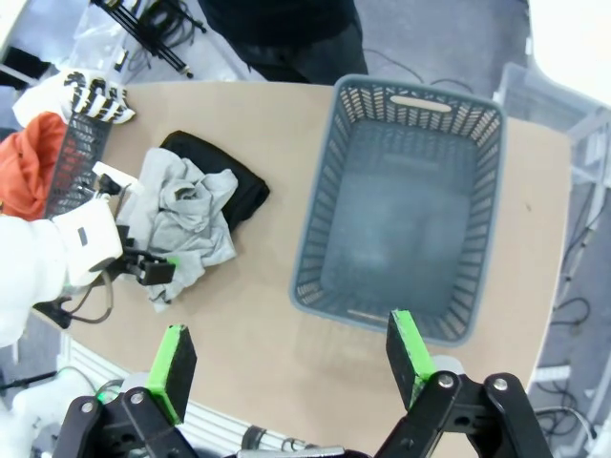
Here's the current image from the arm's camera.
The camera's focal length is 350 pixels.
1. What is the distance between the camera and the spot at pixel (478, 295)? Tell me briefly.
Maybe 35.8cm.
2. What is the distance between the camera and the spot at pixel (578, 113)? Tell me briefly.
Maybe 109.7cm.
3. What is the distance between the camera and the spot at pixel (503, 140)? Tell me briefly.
Maybe 35.8cm.
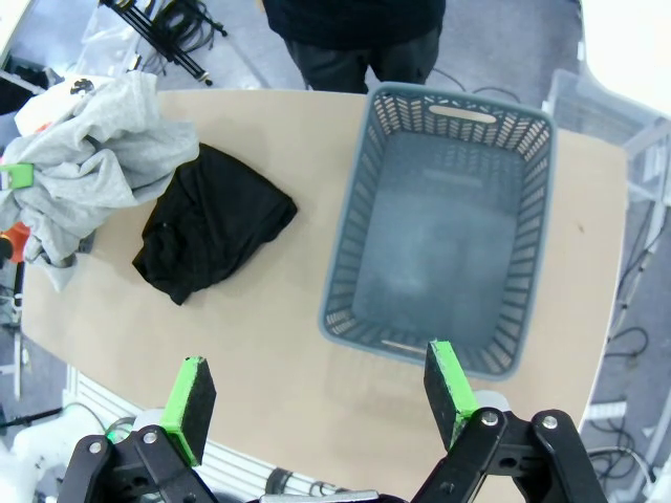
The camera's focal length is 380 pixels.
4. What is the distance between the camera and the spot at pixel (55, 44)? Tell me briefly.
Maybe 205.4cm.
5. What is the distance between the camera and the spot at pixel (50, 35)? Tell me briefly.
Maybe 209.5cm.
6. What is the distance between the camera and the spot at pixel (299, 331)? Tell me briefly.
Maybe 54.9cm.
